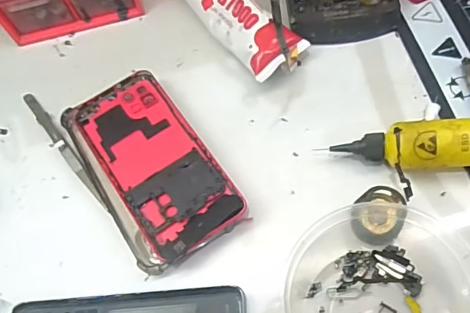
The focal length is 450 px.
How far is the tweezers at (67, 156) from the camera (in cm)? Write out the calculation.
Edges: (24, 94), (107, 208)
Physical size parallel to the image plane: about 11.8 cm
Apparent size = sqrt((107 - 24)^2 + (208 - 94)^2) = 141 px
Depth = focal length * physical size / apparent size = 450 * 11.8 / 141 = 37.7 cm
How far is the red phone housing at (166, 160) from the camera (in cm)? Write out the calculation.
Edges: (109, 87), (199, 249)
Physical size parallel to the image plane: about 14.8 cm
Apparent size = sqrt((199 - 109)^2 + (249 - 87)^2) = 185 px
Depth = focal length * physical size / apparent size = 450 * 14.8 / 185 = 36.0 cm
